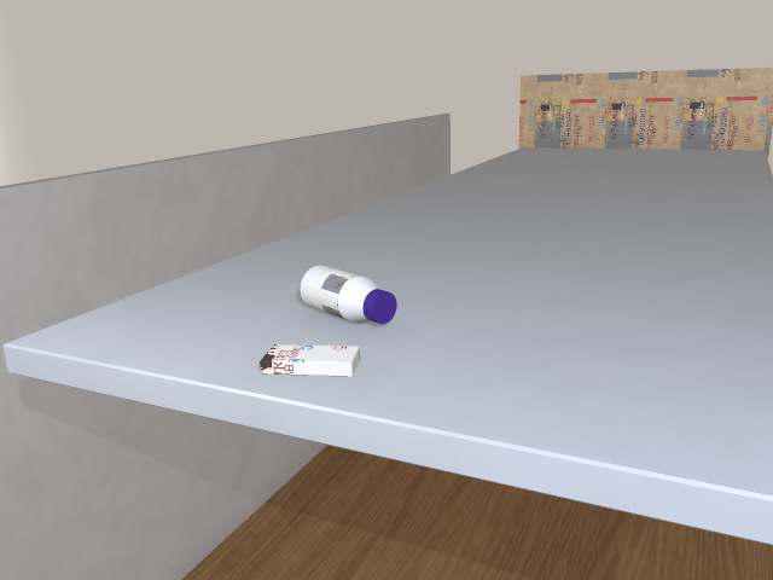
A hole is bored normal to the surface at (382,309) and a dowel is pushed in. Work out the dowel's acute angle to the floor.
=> ~0 deg.
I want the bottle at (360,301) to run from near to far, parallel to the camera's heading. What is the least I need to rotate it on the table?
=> ~41 deg.
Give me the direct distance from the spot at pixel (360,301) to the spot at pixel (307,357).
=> ~10 cm.
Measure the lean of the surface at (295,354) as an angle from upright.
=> ~90 deg.
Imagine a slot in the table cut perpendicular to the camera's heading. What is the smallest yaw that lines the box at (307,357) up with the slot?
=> ~8 deg.
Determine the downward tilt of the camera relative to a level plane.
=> ~17 deg.
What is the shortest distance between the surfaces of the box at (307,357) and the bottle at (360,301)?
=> ~6 cm.
